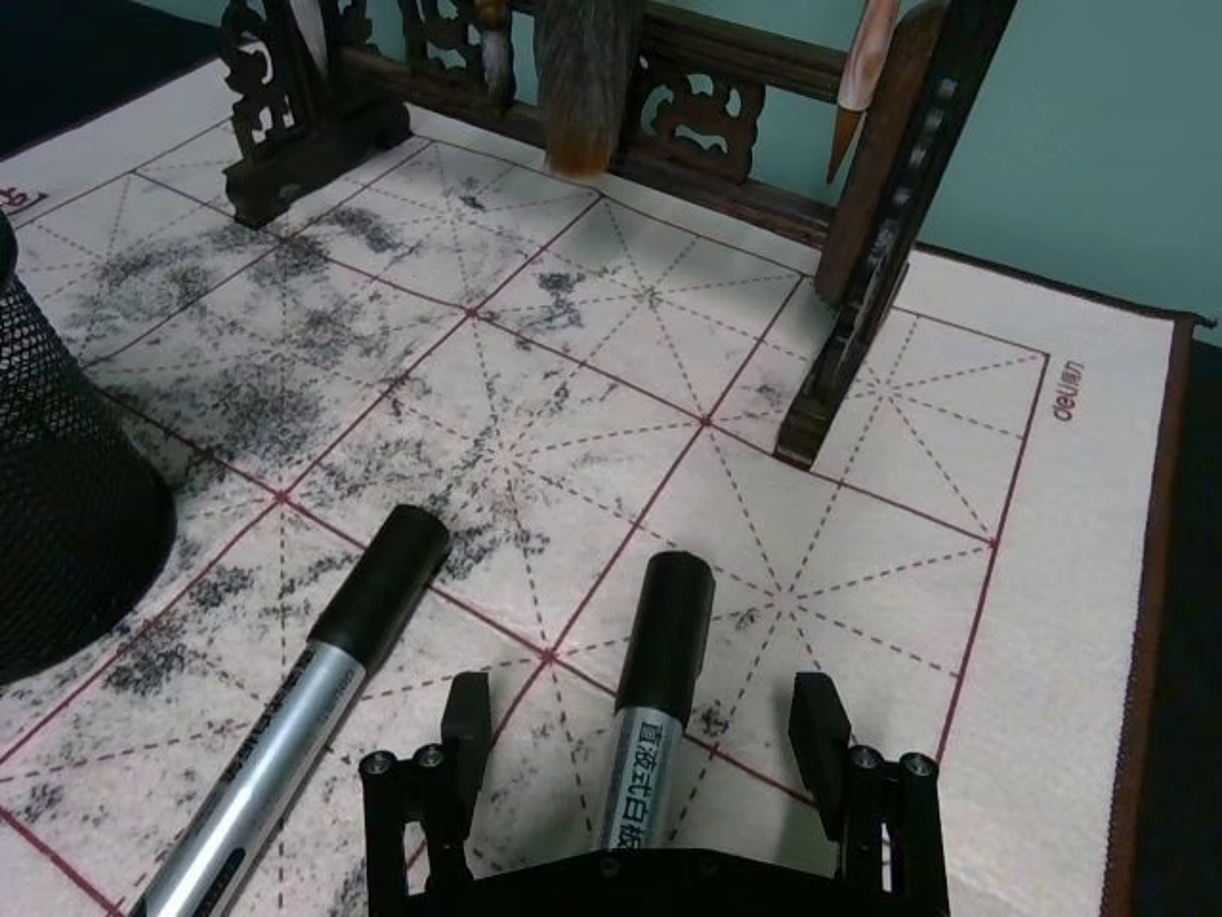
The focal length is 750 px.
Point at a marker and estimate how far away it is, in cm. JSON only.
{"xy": [363, 621], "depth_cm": 19.3}
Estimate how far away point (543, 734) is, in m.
0.191
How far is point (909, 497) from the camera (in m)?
0.241
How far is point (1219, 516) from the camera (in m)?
0.236
